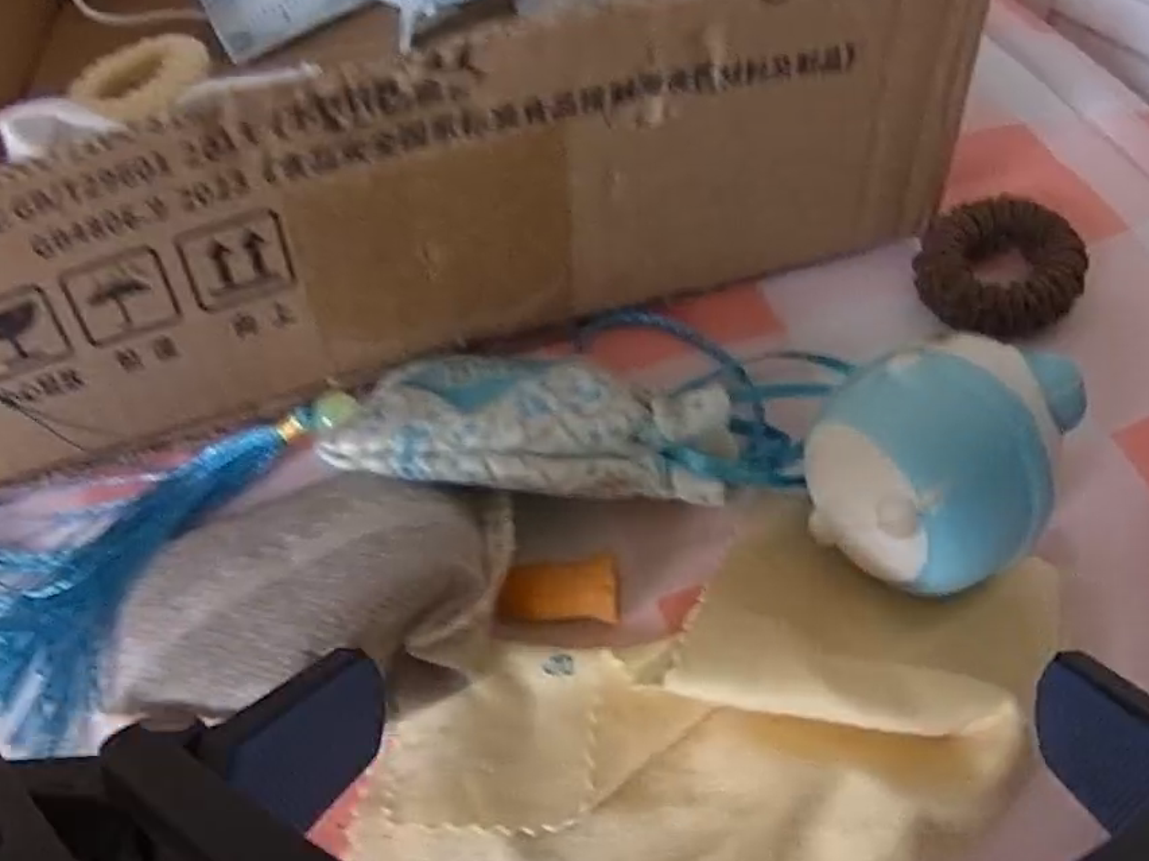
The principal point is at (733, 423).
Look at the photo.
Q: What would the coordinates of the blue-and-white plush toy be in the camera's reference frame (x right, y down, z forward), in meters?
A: 0.036, 0.005, 0.163
